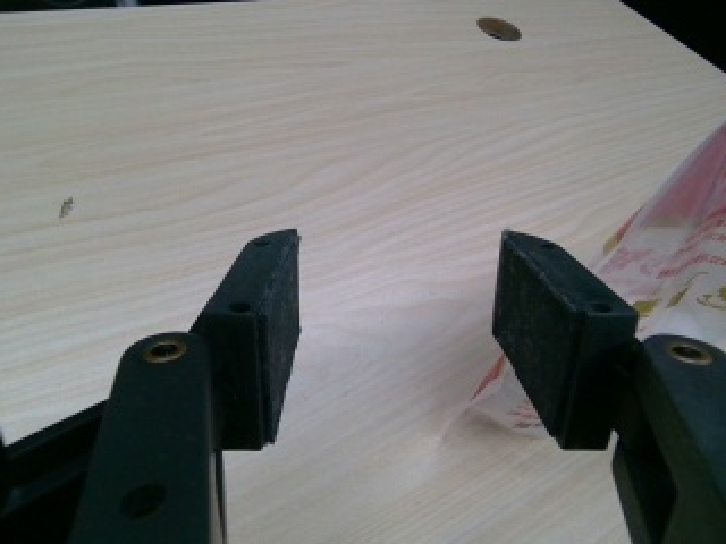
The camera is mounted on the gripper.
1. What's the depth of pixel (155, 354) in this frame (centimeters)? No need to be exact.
7 cm
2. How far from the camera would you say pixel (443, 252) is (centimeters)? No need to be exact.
31 cm
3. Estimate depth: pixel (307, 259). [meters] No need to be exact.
0.29 m
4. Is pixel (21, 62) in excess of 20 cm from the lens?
yes
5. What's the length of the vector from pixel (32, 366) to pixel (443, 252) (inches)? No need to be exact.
9 in
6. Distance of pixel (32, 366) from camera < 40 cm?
yes
